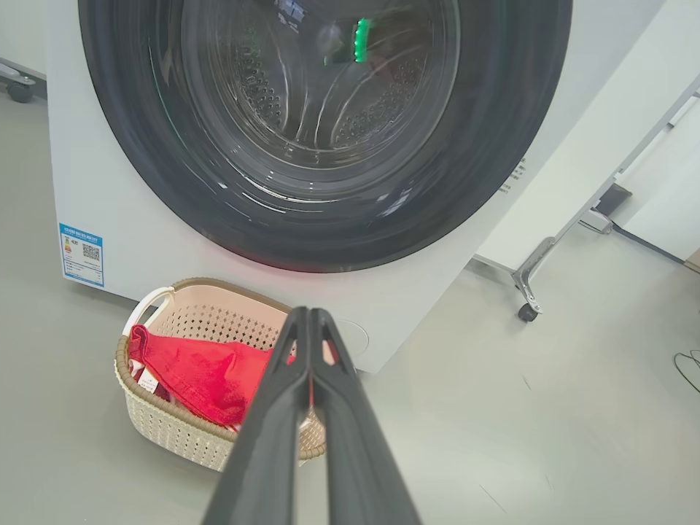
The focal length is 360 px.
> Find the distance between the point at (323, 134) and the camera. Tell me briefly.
About 48.4 centimetres.
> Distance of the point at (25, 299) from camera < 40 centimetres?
no
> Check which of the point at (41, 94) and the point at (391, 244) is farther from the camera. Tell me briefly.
I think the point at (41, 94).
